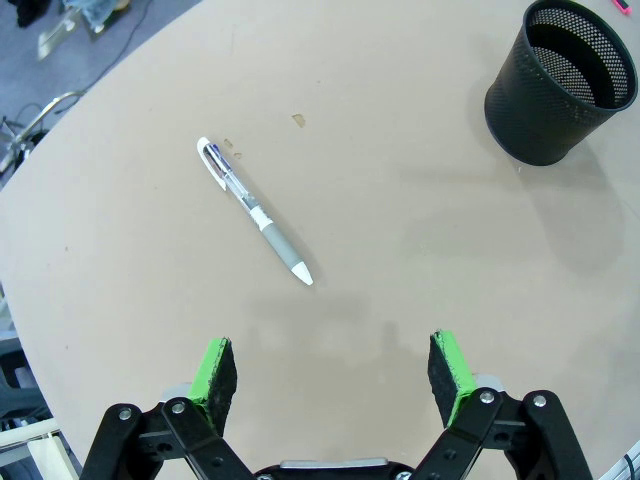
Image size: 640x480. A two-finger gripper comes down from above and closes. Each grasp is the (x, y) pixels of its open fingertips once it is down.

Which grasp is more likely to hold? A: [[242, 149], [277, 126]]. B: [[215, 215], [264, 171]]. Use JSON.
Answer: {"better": "B", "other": "misses"}

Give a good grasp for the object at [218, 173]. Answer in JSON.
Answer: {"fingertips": [[223, 223], [272, 177]]}

